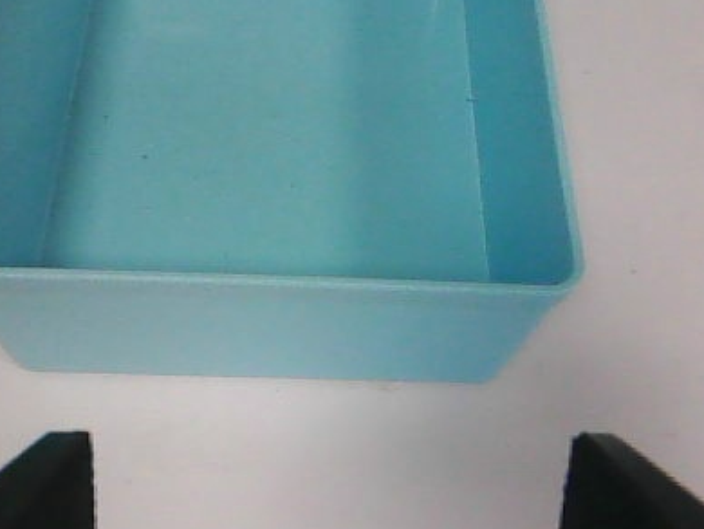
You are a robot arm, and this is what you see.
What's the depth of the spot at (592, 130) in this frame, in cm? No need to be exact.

approximately 49 cm

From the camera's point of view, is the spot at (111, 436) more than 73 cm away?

nope

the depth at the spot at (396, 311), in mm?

approximately 332 mm

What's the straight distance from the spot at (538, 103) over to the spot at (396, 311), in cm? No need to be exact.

approximately 11 cm

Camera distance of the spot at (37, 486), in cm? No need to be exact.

approximately 9 cm

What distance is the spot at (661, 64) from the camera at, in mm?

approximately 521 mm

